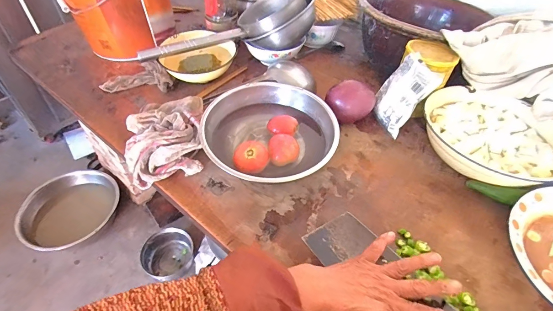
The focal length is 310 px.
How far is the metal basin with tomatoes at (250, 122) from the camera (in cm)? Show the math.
Edges: (199, 131), (340, 131)
Real span: about 26.4 cm
Span in pixels = 340 - 199 = 141 px
Depth = focal length * real span / span in pixels = 310 * 26.4 / 141 = 58.0 cm
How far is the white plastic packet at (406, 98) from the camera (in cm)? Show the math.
Edges: (426, 65), (379, 123)
Real span: about 14.6 cm
Span in pixels = sqrt((426 - 379)^2 + (123 - 65)^2) = 75 px
Depth = focal length * real span / span in pixels = 310 * 14.6 / 75 = 60.3 cm
